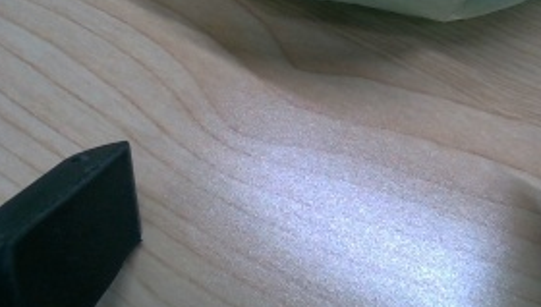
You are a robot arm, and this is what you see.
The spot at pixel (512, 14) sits 11.7 cm from the camera.
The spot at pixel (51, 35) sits 12.6 cm from the camera.
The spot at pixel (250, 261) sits 9.6 cm from the camera.
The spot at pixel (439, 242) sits 9.4 cm from the camera.
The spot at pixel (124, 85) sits 11.7 cm from the camera.
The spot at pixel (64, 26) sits 12.7 cm from the camera.
